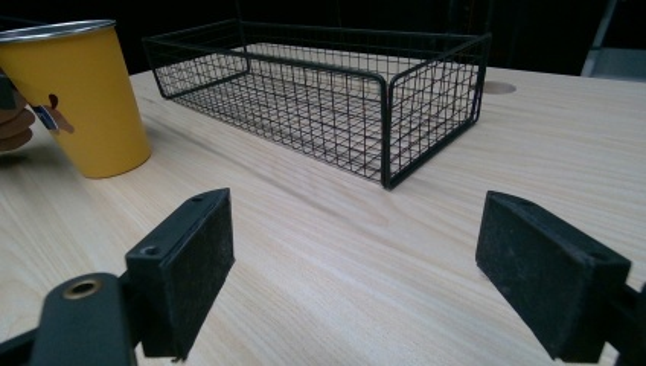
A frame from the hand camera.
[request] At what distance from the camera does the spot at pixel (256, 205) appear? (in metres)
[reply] It's about 0.230 meters away.
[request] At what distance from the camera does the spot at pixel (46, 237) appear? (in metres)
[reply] It's about 0.219 meters away.
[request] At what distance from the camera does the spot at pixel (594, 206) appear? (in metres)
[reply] It's about 0.199 meters away.
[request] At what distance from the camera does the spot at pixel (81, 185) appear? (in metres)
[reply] It's about 0.273 meters away.
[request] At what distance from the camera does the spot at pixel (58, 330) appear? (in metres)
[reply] It's about 0.043 meters away.
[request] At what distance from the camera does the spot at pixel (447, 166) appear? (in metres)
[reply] It's about 0.250 meters away.
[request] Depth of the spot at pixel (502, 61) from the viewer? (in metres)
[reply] 1.262 meters or so.
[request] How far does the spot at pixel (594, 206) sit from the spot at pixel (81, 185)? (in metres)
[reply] Close to 0.373 meters.
